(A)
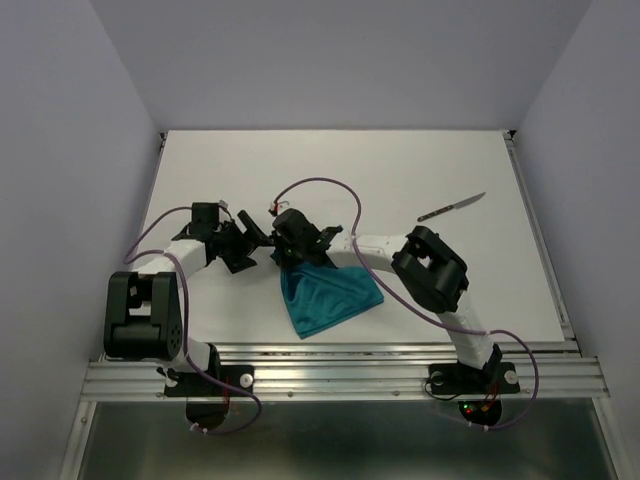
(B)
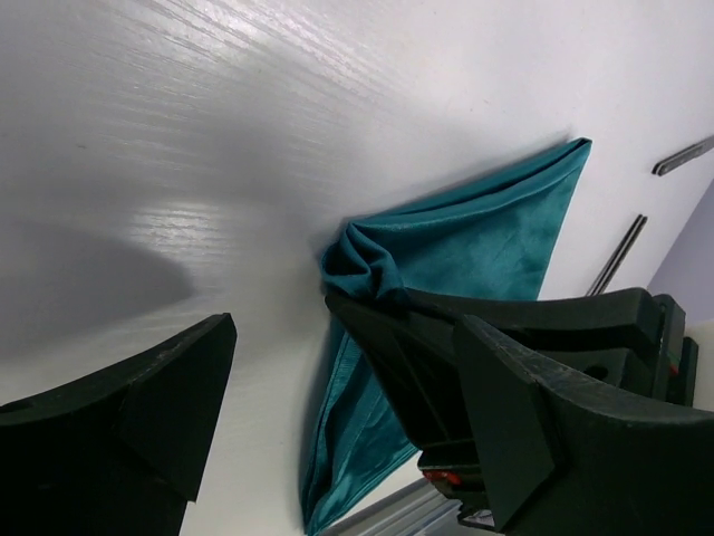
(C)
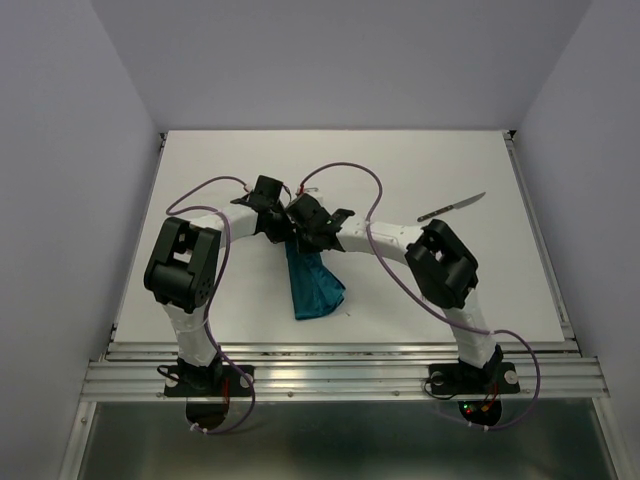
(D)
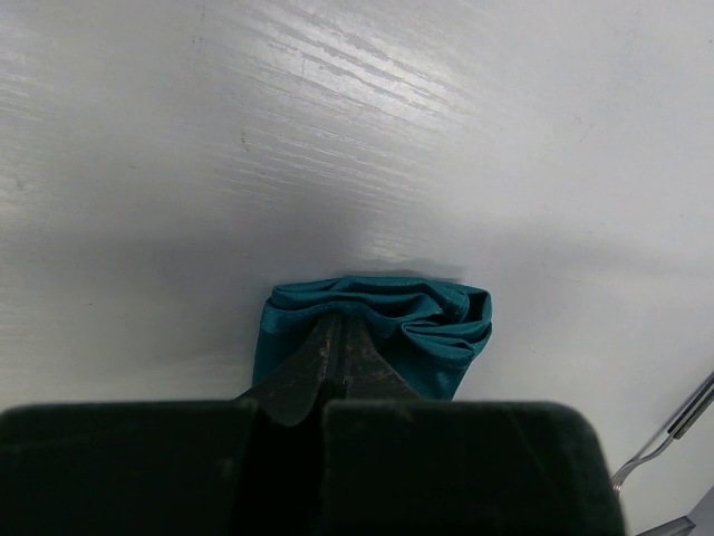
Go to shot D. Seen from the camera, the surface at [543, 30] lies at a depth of 13.5 centimetres.
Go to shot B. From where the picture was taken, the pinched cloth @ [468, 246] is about 25.9 centimetres away.
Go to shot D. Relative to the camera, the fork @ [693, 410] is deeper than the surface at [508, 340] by 15.9 centimetres.
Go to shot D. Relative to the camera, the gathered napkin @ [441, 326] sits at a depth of 15.4 centimetres.
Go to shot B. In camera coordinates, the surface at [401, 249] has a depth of 21.8 centimetres.
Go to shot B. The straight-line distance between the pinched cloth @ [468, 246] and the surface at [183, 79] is 18.3 centimetres.
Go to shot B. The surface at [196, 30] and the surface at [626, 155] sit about 37.8 centimetres from each other.
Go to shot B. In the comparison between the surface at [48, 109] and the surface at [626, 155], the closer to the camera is the surface at [48, 109].
